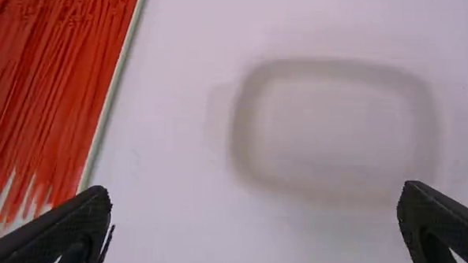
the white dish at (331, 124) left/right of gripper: Right.
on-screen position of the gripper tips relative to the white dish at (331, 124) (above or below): Below.
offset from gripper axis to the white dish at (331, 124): Right 77 millimeters and down 97 millimeters.
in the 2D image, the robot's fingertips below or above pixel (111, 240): Above.
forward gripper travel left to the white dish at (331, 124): 196 millimeters.
